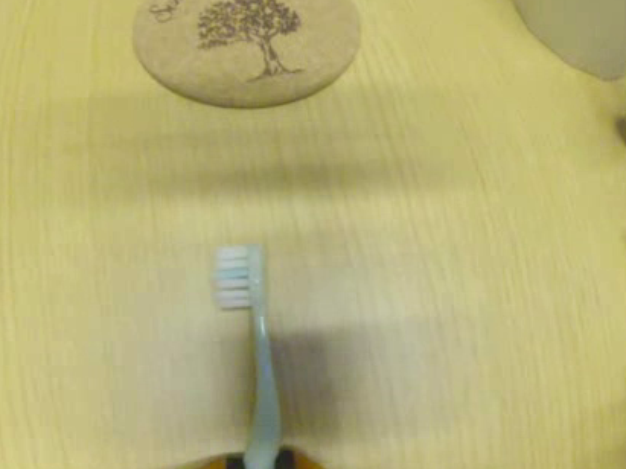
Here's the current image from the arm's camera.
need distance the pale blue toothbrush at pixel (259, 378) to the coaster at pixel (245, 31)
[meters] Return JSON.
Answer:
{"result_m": 0.158}
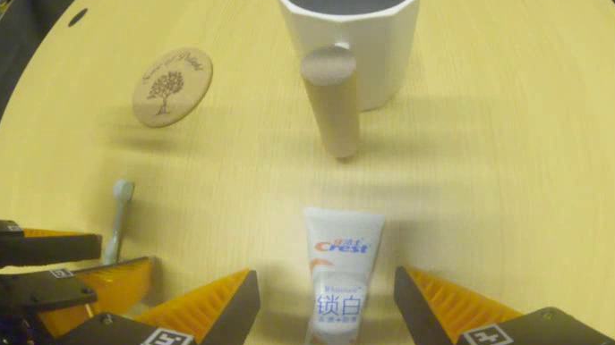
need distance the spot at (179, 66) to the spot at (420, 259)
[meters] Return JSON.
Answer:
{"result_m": 0.277}
